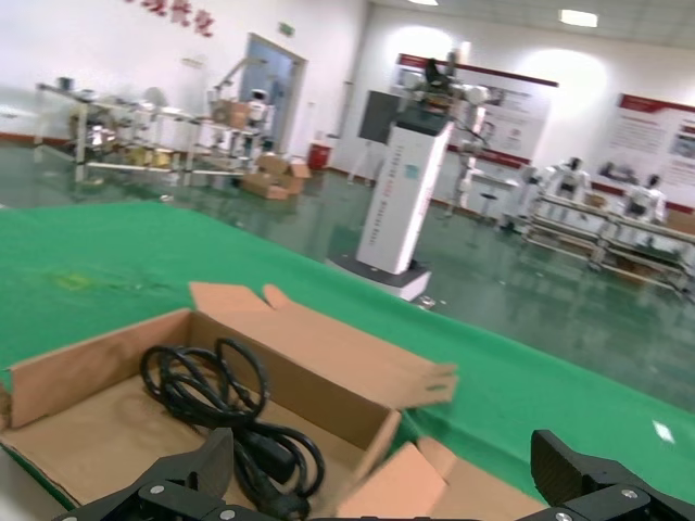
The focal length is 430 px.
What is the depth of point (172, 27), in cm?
469.1
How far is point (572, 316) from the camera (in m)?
3.580
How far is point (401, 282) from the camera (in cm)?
248.0
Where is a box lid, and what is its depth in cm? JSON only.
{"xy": [392, 377], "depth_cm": 49.2}
